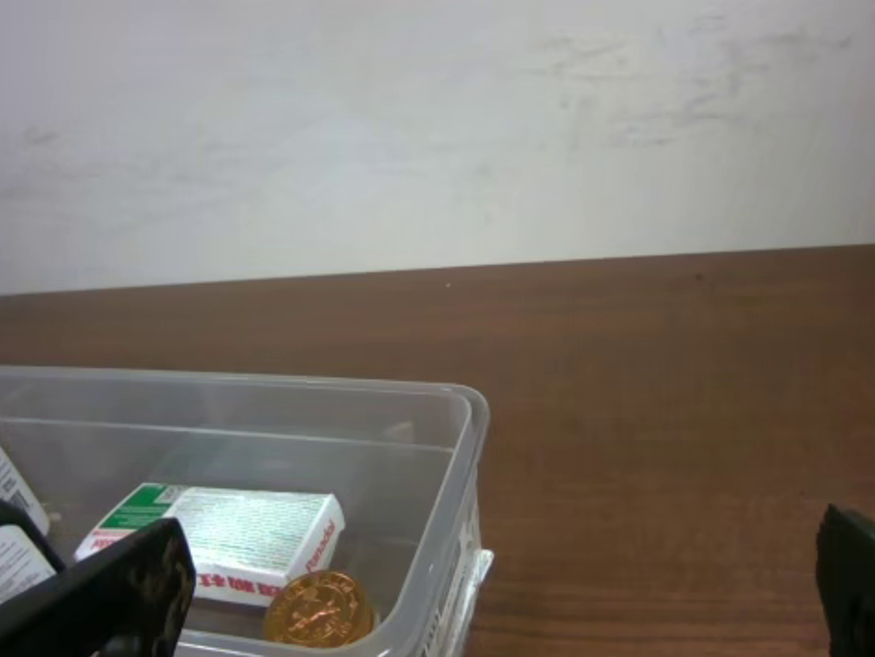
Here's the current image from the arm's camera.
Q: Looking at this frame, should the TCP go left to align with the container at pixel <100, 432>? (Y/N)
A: Y
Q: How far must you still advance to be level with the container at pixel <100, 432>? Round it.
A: 21 centimeters
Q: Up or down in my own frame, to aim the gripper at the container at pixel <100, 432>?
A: down
